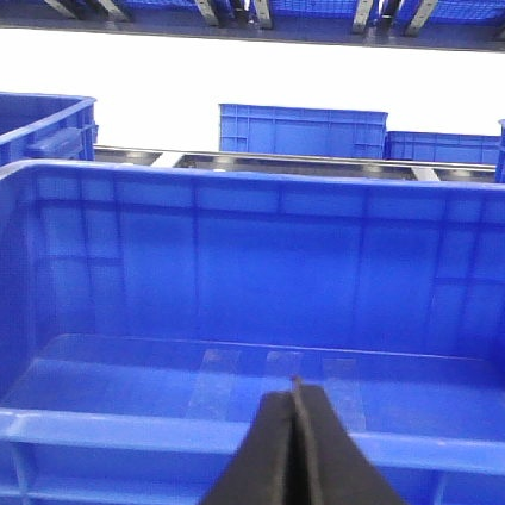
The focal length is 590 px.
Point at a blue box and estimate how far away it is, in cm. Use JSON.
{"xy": [250, 128], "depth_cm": 147.6}
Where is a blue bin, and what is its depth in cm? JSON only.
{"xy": [97, 344], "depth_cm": 51.9}
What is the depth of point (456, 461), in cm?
18.4
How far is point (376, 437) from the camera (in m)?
0.192
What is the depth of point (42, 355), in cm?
50.1
